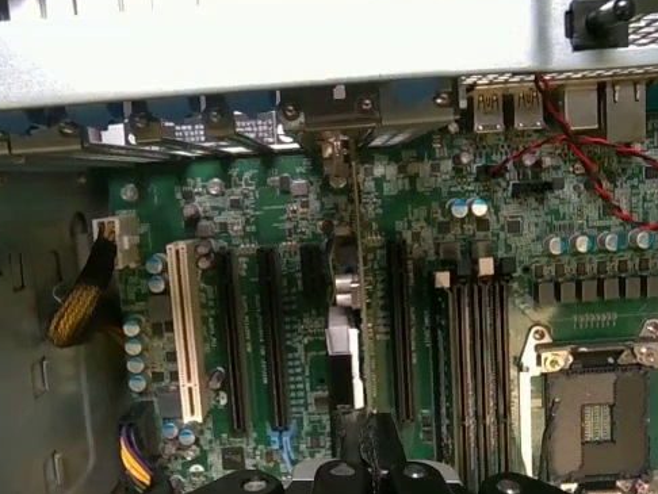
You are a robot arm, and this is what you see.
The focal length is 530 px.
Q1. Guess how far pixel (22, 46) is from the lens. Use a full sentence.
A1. Looking through the camera, pixel (22, 46) is about 3.9 inches away.

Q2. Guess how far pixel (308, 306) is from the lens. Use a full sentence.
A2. Looking through the camera, pixel (308, 306) is about 10.3 inches away.

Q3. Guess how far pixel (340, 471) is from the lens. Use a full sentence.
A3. Looking through the camera, pixel (340, 471) is about 4.3 inches away.

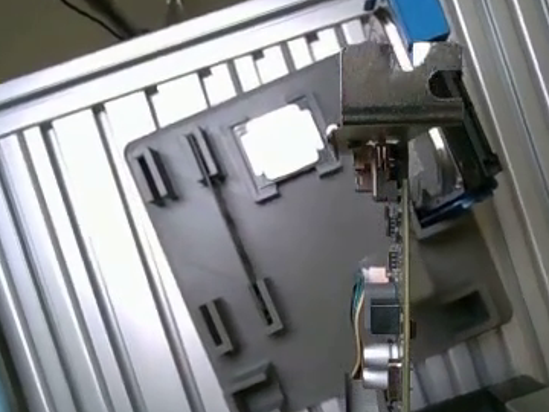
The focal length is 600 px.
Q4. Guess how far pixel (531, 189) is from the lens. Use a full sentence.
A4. Looking through the camera, pixel (531, 189) is about 16.2 inches away.

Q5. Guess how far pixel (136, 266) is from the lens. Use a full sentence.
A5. Looking through the camera, pixel (136, 266) is about 17.0 inches away.

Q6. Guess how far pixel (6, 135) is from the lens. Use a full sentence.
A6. Looking through the camera, pixel (6, 135) is about 17.8 inches away.

